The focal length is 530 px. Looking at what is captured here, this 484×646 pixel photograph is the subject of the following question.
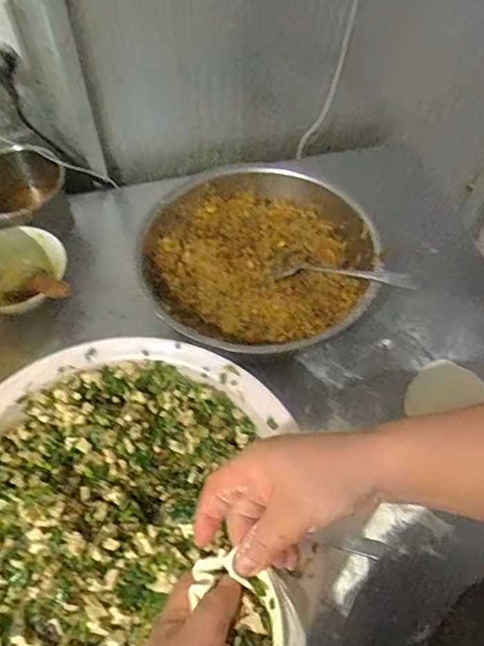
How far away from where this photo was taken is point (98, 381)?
0.55 meters

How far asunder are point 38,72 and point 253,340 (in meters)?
0.49

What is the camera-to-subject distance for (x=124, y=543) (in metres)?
0.45

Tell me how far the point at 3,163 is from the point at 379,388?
2.079 feet

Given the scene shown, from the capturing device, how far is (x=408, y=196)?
1394 mm

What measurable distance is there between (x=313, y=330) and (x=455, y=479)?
37.2cm

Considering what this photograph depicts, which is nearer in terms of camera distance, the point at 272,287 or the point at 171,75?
the point at 272,287

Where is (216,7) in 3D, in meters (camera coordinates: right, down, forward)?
(-0.038, -0.442, 0.766)

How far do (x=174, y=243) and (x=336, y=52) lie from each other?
426mm

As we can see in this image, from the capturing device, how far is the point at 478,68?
43.21 inches

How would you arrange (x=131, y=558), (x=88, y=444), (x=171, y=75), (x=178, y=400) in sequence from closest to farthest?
1. (x=131, y=558)
2. (x=88, y=444)
3. (x=178, y=400)
4. (x=171, y=75)

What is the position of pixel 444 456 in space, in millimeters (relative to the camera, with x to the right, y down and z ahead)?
(117, 79, 314)

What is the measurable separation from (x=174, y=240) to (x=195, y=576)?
49.3 cm

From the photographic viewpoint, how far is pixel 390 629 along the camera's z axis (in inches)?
20.77

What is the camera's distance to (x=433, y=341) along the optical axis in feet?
2.38

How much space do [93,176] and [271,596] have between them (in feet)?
2.40

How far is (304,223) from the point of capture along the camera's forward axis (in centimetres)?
76.3

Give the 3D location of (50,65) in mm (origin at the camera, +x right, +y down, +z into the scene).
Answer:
(-268, -358, 740)

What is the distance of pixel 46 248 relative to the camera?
0.76 metres

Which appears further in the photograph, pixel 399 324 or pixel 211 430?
pixel 399 324

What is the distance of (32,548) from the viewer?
0.43 m

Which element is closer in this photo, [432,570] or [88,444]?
[88,444]

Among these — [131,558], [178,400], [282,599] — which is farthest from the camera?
[178,400]
